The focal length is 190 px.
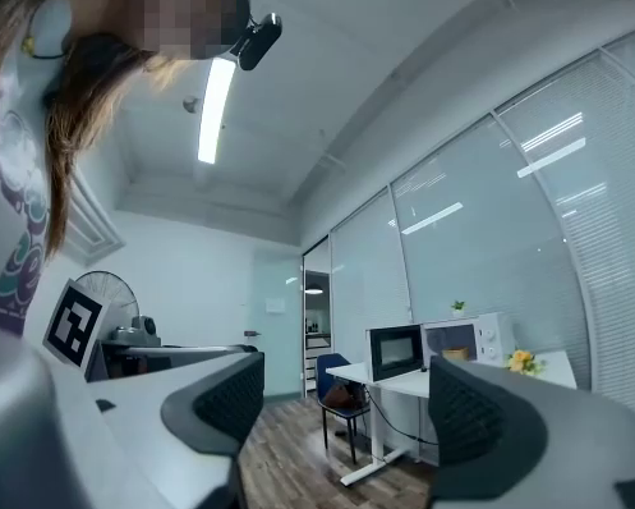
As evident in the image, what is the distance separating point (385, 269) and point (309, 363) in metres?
2.06

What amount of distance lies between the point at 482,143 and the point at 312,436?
9.273 feet

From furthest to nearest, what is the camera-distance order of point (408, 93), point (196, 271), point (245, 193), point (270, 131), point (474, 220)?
point (245, 193) → point (196, 271) → point (270, 131) → point (408, 93) → point (474, 220)

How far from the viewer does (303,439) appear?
53.91 inches

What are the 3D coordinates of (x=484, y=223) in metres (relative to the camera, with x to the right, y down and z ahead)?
(1.017, -0.204, 0.925)

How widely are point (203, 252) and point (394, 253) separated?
2604 mm

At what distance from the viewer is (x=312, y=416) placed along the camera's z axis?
6.182 ft

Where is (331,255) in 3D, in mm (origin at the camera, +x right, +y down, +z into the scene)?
(181, 8, 2490)

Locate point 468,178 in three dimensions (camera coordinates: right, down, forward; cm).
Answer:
(102.3, -54.1, 105.1)

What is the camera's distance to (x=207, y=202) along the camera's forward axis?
2982mm

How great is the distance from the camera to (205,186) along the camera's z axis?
9.821 feet

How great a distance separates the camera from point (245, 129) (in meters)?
2.25

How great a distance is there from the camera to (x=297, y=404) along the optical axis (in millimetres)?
2276

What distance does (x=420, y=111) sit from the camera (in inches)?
58.37

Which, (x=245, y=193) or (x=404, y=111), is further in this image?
(x=245, y=193)

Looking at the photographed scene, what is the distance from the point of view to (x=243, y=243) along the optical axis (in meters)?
3.01

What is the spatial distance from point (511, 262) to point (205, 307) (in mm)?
3176

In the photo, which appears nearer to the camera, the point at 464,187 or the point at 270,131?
the point at 464,187

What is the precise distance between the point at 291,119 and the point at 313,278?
229.4 cm

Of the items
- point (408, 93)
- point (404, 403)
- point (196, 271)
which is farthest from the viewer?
point (196, 271)

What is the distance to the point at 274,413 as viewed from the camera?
1.96 metres

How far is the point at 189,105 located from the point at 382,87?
6.675 ft

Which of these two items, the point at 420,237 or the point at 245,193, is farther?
the point at 245,193
